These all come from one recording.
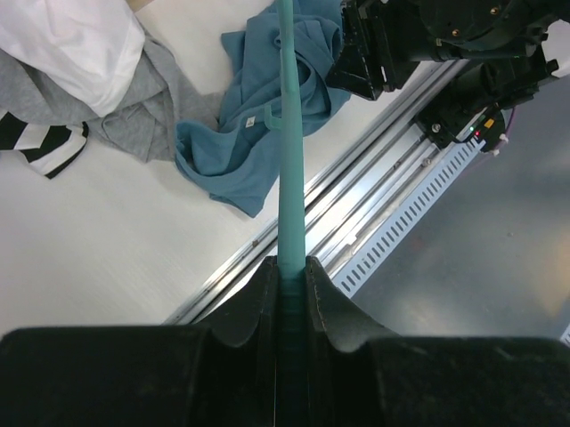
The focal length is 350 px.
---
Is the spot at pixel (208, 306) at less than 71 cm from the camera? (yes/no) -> Yes
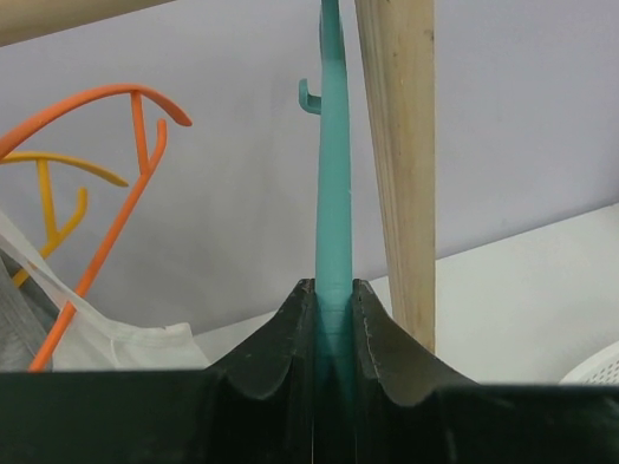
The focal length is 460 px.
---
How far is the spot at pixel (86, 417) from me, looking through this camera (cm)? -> The camera is 3.3 cm from the spot at pixel (86, 417).
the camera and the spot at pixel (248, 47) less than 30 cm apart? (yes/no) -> No
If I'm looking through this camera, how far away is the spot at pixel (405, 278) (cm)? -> Its depth is about 26.2 cm.
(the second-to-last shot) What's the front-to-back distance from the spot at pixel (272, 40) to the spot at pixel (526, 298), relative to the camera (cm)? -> The spot at pixel (526, 298) sits 15.7 cm further back.
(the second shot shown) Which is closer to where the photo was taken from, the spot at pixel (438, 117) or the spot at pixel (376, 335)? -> The spot at pixel (376, 335) is nearer.
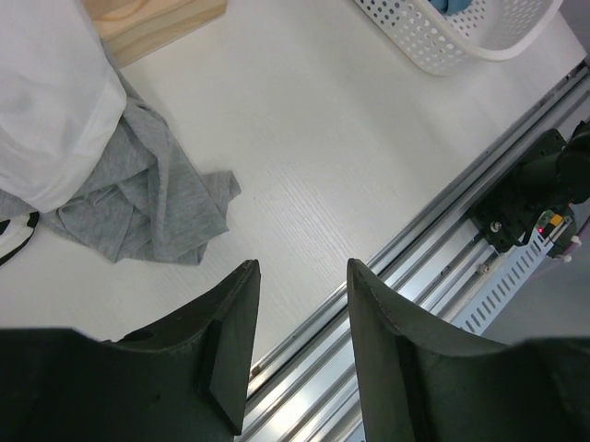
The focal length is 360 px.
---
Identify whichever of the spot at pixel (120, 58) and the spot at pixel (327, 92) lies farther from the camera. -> The spot at pixel (327, 92).
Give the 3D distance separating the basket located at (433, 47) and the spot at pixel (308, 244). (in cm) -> Approximately 25.5 cm.
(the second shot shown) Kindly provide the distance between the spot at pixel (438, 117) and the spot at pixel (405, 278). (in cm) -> ~37.7 cm
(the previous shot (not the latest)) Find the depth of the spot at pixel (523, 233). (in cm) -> About 75.6 cm.
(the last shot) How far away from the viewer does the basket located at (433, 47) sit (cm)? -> 39.0 cm or so.
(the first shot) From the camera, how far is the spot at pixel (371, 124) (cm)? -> The depth is 51.0 cm.
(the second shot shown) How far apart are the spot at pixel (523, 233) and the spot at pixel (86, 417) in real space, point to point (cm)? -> They're about 81.6 cm apart.
